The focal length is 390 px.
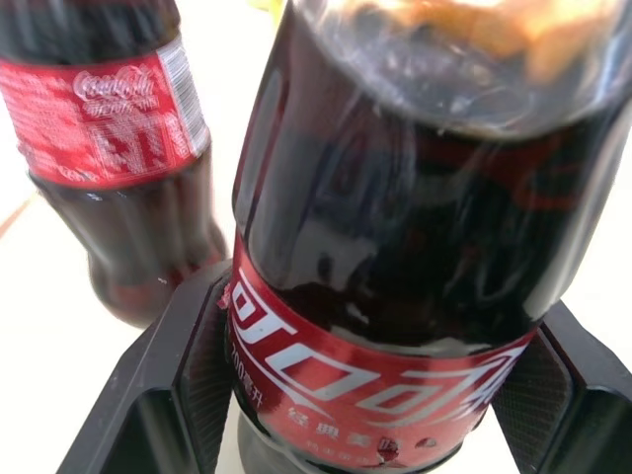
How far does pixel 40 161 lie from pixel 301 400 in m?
0.102

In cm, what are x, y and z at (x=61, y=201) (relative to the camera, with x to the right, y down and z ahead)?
(-7.7, -1.1, 11.7)

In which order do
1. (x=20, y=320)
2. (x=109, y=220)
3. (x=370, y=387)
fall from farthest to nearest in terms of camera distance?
1. (x=20, y=320)
2. (x=109, y=220)
3. (x=370, y=387)

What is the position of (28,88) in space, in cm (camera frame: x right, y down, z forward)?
(-7.2, -3.7, 9.6)

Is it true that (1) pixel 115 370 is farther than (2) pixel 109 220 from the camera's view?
No

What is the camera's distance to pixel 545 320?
6.8cm

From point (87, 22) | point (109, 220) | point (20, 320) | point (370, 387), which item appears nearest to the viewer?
point (370, 387)

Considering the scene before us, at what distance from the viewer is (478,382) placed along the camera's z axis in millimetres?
61

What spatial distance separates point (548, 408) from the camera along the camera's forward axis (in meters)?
0.063

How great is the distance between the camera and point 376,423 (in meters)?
0.059

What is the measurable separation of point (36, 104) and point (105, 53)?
2.3 cm

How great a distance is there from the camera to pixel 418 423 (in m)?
0.060

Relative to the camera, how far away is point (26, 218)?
0.676 feet

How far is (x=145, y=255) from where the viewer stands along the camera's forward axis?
0.465 ft

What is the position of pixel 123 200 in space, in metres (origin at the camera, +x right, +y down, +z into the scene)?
(-0.058, -0.011, 0.118)

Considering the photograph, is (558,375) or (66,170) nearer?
(558,375)

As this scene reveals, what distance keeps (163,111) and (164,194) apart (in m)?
0.027

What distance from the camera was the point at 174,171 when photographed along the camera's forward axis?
0.121 meters

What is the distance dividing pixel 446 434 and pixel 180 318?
0.049 metres

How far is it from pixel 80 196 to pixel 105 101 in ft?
0.102

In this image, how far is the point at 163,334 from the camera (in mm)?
65

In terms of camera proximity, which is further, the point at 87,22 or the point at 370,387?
the point at 87,22
